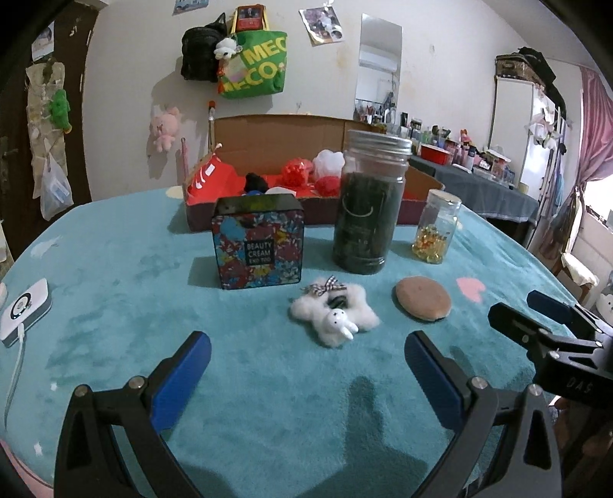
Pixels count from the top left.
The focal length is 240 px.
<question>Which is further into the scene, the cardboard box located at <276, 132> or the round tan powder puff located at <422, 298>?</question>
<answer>The cardboard box is farther.</answer>
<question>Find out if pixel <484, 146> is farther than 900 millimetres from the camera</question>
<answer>yes</answer>
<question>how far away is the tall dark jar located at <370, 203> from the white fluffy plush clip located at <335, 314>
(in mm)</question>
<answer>They're about 93 millimetres apart.</answer>
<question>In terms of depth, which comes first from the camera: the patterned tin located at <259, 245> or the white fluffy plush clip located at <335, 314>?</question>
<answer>It's the white fluffy plush clip.</answer>
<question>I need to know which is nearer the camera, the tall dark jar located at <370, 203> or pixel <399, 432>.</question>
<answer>pixel <399, 432></answer>
